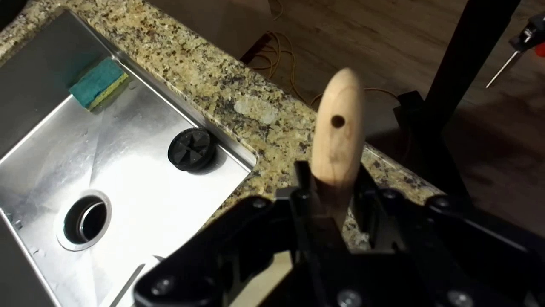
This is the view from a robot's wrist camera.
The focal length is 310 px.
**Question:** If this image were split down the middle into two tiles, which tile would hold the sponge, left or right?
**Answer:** left

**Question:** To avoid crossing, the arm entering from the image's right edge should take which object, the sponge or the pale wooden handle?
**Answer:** the pale wooden handle

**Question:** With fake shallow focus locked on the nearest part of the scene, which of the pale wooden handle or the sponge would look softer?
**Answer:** the sponge

